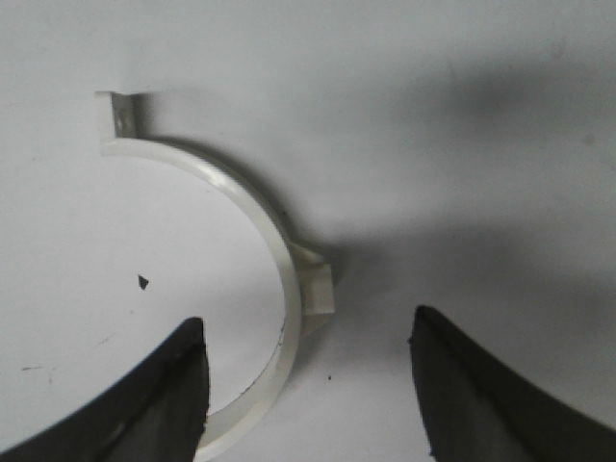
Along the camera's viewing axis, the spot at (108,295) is 0.19m out.
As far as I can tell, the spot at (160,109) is 0.18m from the camera.
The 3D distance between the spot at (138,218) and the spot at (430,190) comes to 0.11m.
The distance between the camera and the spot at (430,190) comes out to 0.18m.
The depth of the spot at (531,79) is 0.18m.
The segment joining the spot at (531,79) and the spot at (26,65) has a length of 0.19m.
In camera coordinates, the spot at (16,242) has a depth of 0.18m.
